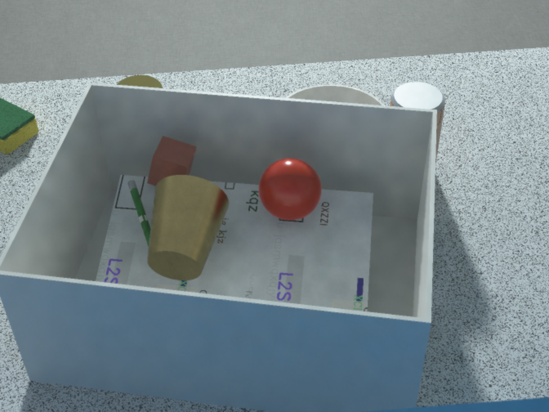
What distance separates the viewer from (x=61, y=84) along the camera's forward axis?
1.296m

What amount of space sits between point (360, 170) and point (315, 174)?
102 millimetres

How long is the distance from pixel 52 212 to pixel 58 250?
0.051 meters

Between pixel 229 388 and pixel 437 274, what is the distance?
0.296 metres

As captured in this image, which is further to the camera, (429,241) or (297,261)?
(297,261)

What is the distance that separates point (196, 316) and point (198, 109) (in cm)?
30.2

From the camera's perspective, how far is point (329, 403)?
0.859 meters

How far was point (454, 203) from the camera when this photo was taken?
110.1 centimetres

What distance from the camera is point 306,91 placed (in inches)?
48.27

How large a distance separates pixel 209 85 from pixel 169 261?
0.457 meters

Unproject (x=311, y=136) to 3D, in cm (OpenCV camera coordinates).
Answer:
(4.3, -8.1, 101.1)

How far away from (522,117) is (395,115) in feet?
1.084

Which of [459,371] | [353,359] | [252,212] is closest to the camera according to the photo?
[353,359]

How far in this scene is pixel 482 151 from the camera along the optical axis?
1173mm

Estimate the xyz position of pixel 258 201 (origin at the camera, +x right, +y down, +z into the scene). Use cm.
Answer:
(-1.8, -0.5, 100.0)

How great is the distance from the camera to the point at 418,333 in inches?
30.07

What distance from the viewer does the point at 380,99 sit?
4.131 ft

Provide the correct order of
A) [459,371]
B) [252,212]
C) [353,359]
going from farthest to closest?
[252,212], [459,371], [353,359]

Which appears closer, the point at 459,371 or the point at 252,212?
the point at 459,371

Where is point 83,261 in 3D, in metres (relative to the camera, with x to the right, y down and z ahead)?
(-0.228, 0.066, 1.033)

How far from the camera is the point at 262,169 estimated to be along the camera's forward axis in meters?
1.058

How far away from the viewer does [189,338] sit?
81.9 centimetres

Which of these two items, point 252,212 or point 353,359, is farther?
point 252,212
